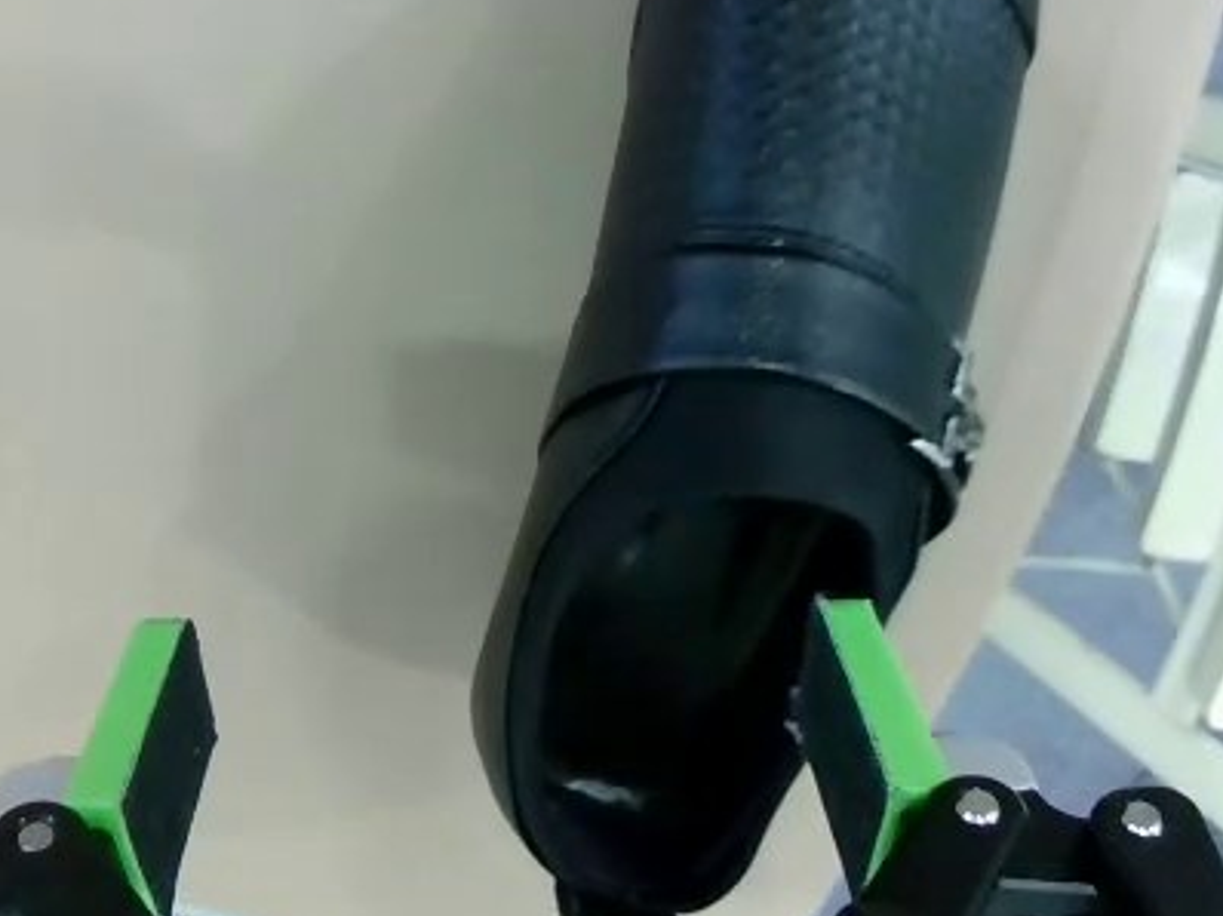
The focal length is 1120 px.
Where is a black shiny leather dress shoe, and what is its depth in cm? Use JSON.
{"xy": [757, 434], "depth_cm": 16.4}
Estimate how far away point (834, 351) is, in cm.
16.9
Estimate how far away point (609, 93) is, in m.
0.247
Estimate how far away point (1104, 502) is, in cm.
125.4
